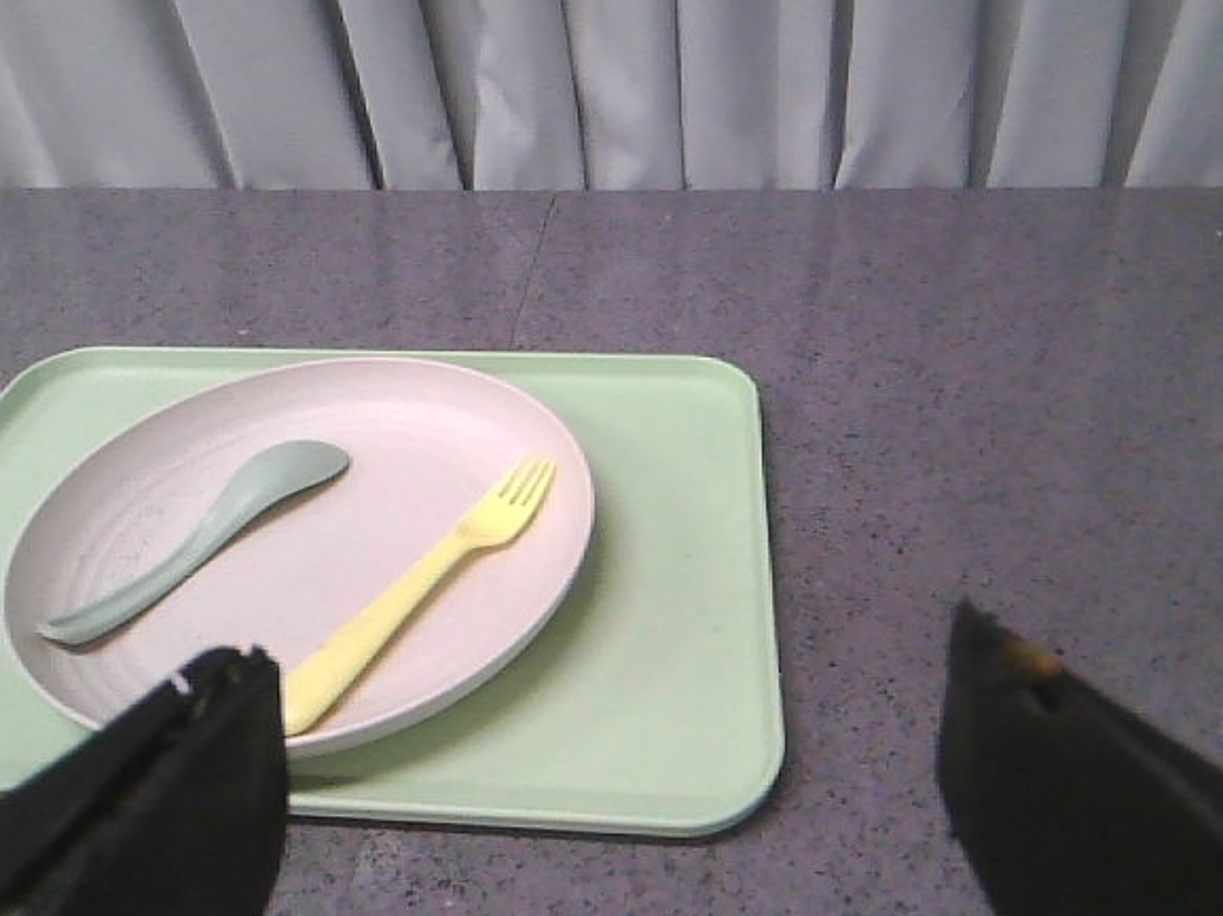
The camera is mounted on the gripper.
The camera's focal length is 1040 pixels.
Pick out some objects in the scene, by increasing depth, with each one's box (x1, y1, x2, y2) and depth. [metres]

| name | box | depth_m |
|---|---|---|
| yellow plastic fork | [284, 457, 554, 736] | 0.369 |
| gray-green spoon | [36, 440, 349, 645] | 0.454 |
| pink plate | [4, 358, 595, 757] | 0.493 |

